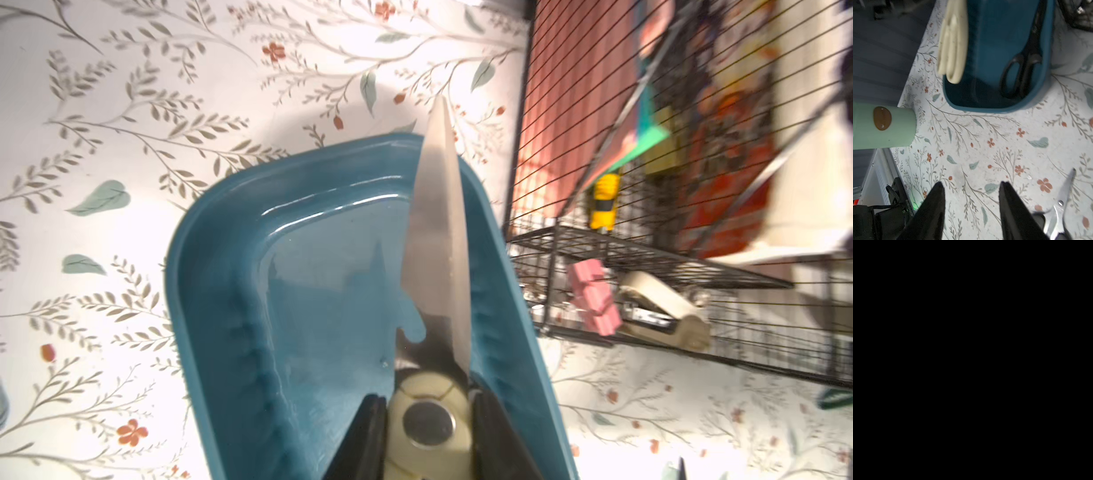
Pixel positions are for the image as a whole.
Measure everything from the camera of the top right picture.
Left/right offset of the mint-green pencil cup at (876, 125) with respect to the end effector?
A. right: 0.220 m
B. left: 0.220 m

B

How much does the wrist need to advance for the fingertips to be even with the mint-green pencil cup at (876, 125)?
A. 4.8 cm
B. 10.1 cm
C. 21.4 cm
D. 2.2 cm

C

